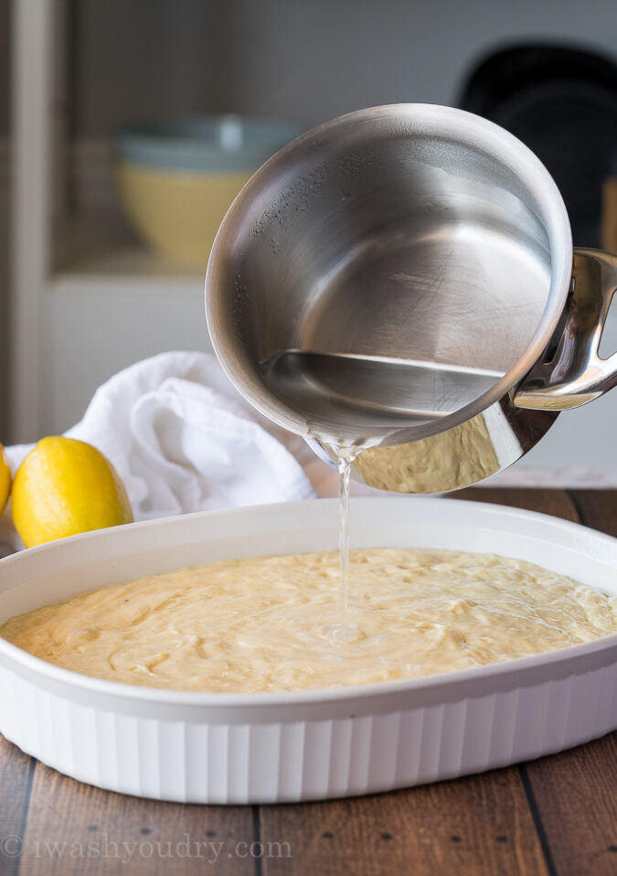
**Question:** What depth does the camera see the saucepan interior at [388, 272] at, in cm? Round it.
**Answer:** 89

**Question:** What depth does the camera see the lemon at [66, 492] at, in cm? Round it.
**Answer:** 91

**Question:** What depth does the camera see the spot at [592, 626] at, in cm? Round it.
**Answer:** 87

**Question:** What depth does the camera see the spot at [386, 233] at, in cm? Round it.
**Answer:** 89

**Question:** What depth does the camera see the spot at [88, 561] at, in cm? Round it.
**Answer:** 89

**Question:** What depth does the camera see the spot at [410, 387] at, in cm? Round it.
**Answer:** 87

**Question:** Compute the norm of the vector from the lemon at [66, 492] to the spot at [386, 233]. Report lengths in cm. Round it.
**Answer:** 20

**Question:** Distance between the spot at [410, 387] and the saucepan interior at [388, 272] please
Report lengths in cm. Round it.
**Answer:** 6

